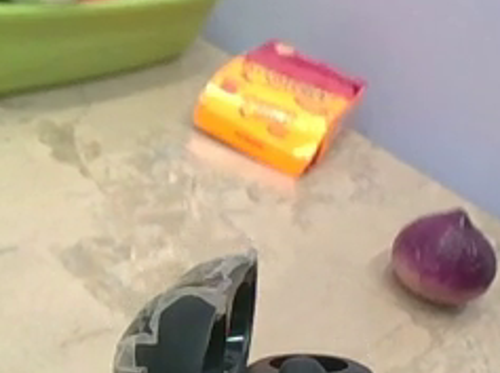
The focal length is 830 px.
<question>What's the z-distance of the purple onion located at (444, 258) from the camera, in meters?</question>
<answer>approx. 0.566 meters</answer>
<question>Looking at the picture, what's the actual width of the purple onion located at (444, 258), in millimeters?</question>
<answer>approx. 64 millimeters</answer>
